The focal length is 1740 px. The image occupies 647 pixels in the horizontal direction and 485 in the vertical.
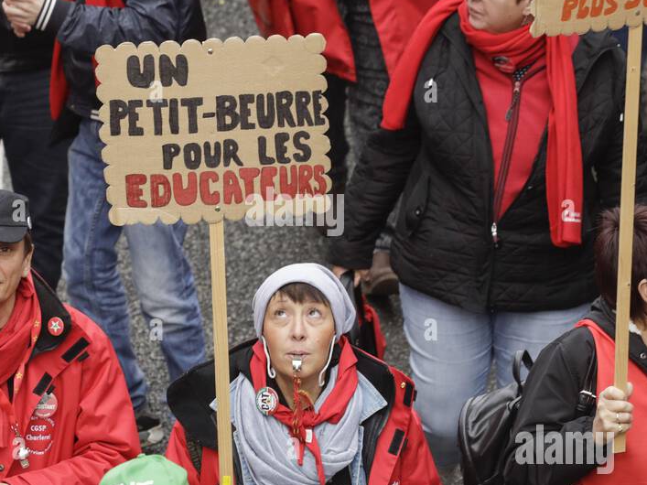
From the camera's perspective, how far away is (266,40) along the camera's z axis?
459cm

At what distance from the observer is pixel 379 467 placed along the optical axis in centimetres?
492

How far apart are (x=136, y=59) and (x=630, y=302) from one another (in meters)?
1.52

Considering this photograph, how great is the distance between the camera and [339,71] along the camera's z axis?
7.40 m

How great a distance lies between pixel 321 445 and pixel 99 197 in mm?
2074

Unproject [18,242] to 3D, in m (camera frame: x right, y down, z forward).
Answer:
(-0.89, 0.00, 5.06)

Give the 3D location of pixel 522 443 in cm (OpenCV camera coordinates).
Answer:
(56, 56, 486)

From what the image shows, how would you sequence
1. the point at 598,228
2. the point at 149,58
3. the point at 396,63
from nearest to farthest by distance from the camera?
the point at 149,58
the point at 598,228
the point at 396,63

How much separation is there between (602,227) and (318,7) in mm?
2545

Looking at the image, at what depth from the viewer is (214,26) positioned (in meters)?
9.35

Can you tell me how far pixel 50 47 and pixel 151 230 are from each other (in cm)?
92

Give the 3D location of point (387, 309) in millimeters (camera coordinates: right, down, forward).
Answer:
(285, 300, 7762)

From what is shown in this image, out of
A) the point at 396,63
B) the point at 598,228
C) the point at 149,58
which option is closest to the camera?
the point at 149,58

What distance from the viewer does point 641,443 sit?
4797 millimetres

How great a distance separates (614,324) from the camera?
4880mm

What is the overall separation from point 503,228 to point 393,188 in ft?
1.42

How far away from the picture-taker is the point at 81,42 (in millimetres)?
6253

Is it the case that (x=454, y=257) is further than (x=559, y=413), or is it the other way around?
(x=454, y=257)

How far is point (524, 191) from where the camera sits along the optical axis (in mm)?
5857

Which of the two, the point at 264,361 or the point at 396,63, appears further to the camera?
the point at 396,63

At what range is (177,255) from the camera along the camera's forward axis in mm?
6710

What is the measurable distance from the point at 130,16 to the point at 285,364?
6.11 feet

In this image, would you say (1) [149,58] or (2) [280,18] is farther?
(2) [280,18]
